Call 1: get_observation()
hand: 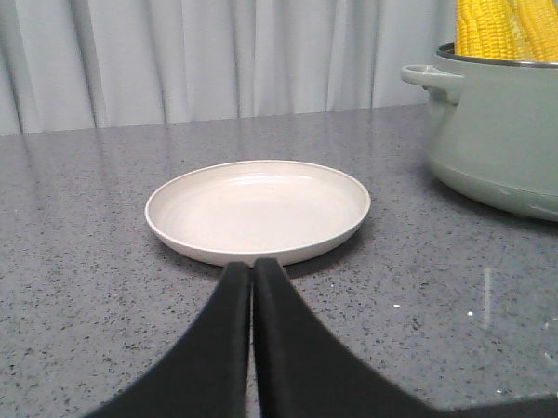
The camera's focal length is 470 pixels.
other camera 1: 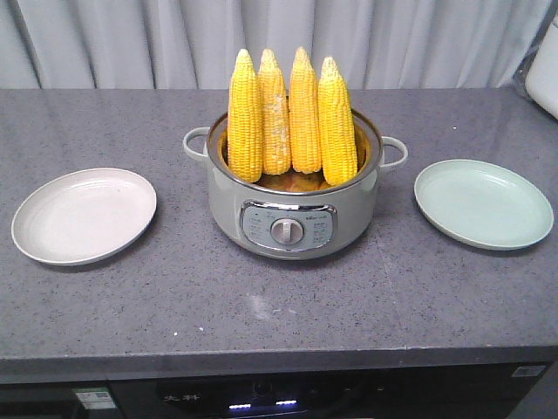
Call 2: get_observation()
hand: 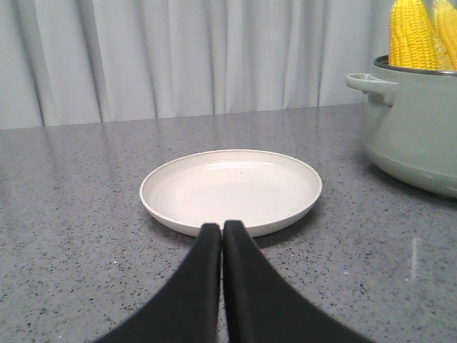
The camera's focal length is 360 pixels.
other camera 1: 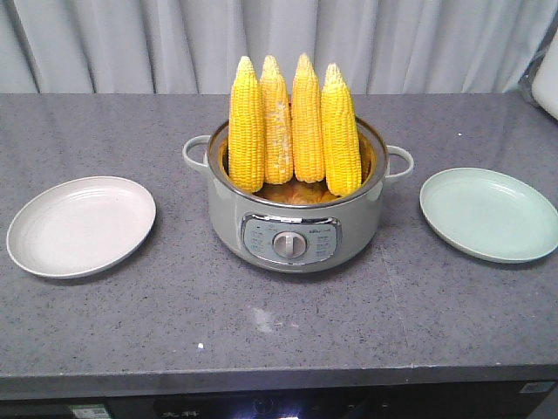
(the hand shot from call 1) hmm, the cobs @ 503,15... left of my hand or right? Right
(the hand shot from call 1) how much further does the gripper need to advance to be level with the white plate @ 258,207 Roughly 0.300 metres
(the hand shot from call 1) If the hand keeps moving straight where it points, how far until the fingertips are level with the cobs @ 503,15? Roughly 0.346 metres
